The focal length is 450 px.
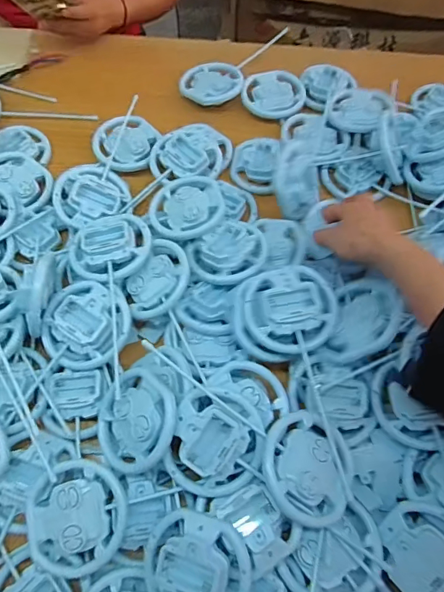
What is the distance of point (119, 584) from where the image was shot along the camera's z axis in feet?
1.430

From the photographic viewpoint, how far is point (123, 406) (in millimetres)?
477

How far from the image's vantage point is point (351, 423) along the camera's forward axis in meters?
0.489

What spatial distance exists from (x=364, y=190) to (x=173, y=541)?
0.533 metres

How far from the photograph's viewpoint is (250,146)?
687mm

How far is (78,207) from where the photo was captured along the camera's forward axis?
1.964ft

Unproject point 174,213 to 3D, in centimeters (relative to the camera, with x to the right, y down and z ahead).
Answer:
(-6.4, -11.1, 60.2)

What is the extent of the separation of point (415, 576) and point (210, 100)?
0.689 metres

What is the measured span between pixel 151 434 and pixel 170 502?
0.254ft

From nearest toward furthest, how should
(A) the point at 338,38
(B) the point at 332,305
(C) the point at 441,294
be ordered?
(C) the point at 441,294 < (B) the point at 332,305 < (A) the point at 338,38

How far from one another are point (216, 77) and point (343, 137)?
0.781 ft

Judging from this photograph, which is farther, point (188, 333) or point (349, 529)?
point (188, 333)

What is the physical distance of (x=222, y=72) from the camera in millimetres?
772

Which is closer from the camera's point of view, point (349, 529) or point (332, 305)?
point (349, 529)

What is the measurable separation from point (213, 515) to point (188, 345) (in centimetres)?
18.3

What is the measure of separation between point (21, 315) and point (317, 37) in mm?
1154

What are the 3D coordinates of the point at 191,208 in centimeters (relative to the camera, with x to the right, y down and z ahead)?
(-4.0, -11.4, 58.1)

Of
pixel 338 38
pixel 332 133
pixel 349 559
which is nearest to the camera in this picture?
pixel 349 559

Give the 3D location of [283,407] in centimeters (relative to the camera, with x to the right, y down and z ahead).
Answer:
(6.4, 11.8, 46.9)

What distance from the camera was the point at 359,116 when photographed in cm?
70.1

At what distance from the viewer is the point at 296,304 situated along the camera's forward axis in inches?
19.51

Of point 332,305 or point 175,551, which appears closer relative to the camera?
point 175,551

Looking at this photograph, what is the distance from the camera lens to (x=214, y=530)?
1.358ft
